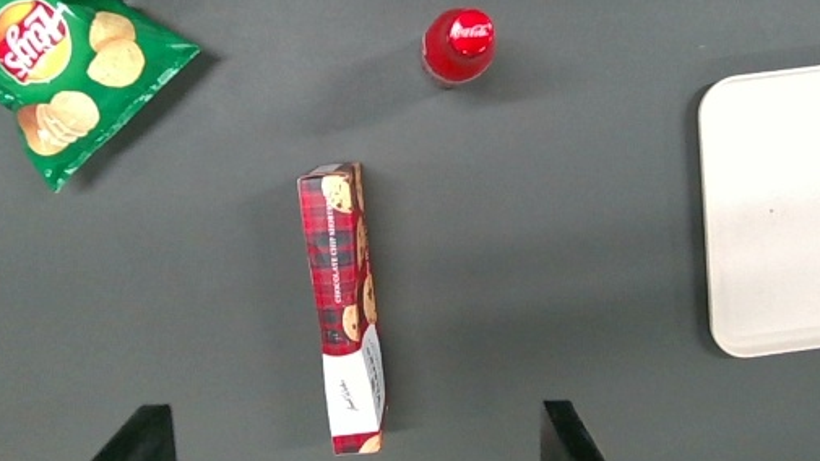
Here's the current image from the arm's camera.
fingertips to the box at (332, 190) along approach axis:
30.8cm.
pre-approach gripper alignment for the box:
Left 3.6cm / up 1.1cm.
